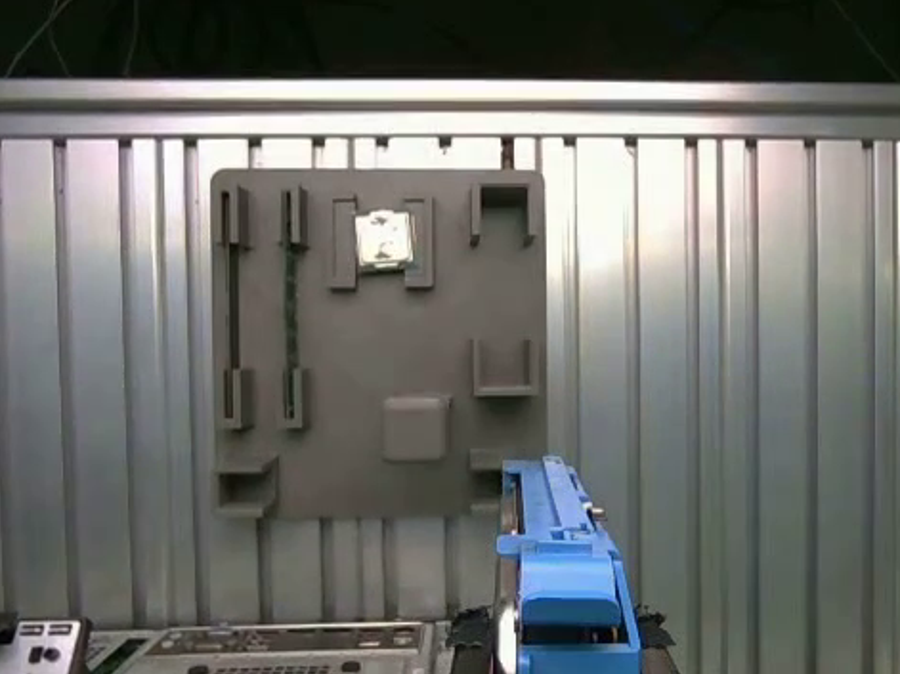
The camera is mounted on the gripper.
Query: Work out how far the grey fixture plate near (381, 346) is from the camera's viewpoint. (Unit: centimetres) A rough figure will do.
Result: 47 centimeters
Query: which is nearer, the ribbed table near (820, 379) or the disk near (562, 568)
Result: the disk
Query: Next, the distance between the ribbed table near (820, 379) and the disk near (562, 568). (Unit: centimetres) A rough figure will do.
Result: 41 centimeters
Query: Looking at the grey fixture plate near (381, 346), how wide is it? (Unit: centimetres) A rough figure will do.
Result: 20 centimeters
